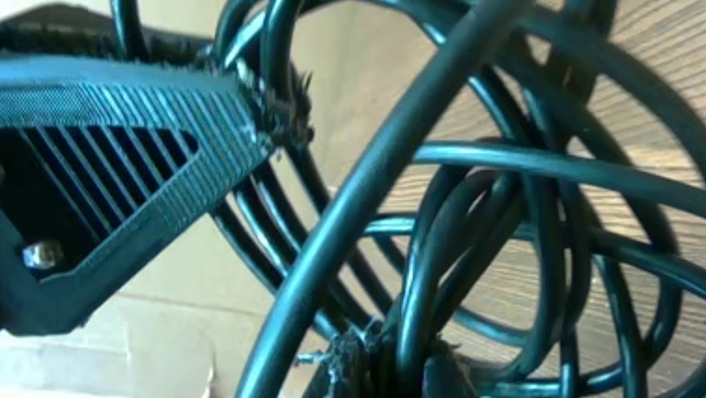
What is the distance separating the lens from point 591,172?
0.091 metres

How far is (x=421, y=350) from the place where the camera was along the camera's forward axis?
87 millimetres

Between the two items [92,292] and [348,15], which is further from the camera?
[348,15]

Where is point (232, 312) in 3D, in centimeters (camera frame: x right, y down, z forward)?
(-18.7, 17.8, 100.1)

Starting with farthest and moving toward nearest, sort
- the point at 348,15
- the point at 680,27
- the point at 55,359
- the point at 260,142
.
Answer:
the point at 348,15 > the point at 55,359 > the point at 680,27 > the point at 260,142

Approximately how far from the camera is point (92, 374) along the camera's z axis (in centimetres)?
93.6

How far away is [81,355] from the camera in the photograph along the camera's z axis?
932 millimetres

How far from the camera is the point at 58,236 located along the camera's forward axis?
136mm

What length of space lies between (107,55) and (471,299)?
16.52 inches

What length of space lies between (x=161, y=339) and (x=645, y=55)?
82.4 centimetres

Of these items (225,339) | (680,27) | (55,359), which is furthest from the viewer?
(225,339)

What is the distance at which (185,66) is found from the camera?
4.88 inches

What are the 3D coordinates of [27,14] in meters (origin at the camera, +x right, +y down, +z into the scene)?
(-0.075, -0.043, 0.144)

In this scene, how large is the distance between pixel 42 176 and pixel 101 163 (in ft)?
0.050

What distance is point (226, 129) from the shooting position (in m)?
0.112

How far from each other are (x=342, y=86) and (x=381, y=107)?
0.767ft

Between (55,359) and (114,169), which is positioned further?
(55,359)

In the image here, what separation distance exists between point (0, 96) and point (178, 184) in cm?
3.5

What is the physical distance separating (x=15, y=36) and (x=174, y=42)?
0.131 ft

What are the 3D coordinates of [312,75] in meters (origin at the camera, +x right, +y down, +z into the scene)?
(-0.068, -0.217, 1.063)

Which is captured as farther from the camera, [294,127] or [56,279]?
[56,279]

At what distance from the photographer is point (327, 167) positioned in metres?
1.020

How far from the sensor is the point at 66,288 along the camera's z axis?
0.451ft
